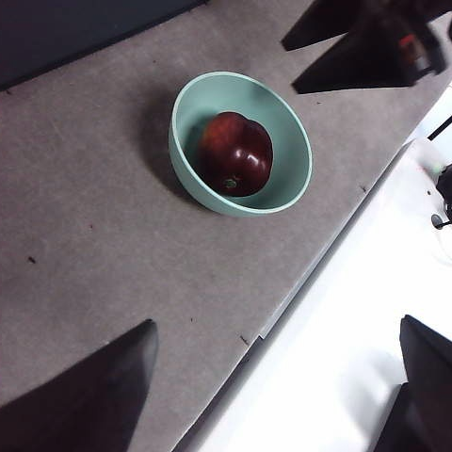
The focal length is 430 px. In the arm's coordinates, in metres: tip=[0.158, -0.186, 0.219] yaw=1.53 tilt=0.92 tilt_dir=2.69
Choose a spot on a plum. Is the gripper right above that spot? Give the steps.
Plum: at (237, 153)
Going straight down, the gripper lands at: (138, 391)
Offset right in the picture ≈ 0.036 m
Offset up in the picture ≈ 0.163 m
Picture right, in the arm's axes = (cos(yaw), sin(yaw)) = (cos(1.53), sin(1.53)) = (0.041, 0.999)
Picture up, in the arm's axes = (-sin(yaw), cos(yaw)) = (-0.999, 0.041)
Move = offset right · picture right + offset up · picture up = 0.036 · (0.041, 0.999) + 0.163 · (-0.999, 0.041) = (-0.161, 0.043) m
Goal = tip + move = (0.158, -0.186) + (-0.161, 0.043) = (-0.003, -0.143) m
Length of the move = √((-0.161)² + 0.043²) = 0.167 m
Lined up (within 0.02 m)? 0.167 ≥ 0.02, so no
